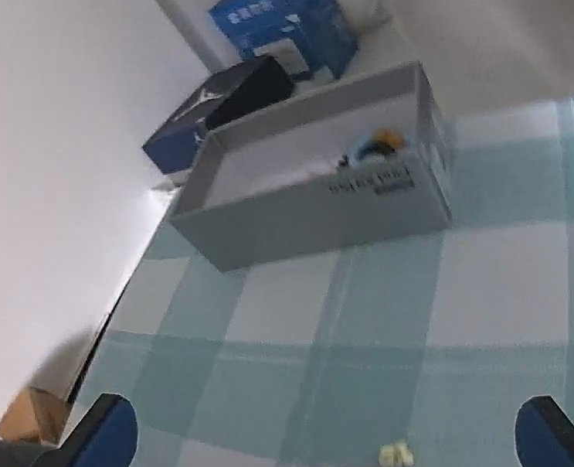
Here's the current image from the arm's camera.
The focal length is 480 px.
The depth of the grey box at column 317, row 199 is 10.8 in.
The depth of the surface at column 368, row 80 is 12.2 in.
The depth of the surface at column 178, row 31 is 51.0 in.
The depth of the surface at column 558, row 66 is 37.5 in.
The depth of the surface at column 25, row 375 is 36.2 in.
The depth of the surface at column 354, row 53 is 58.7 in.
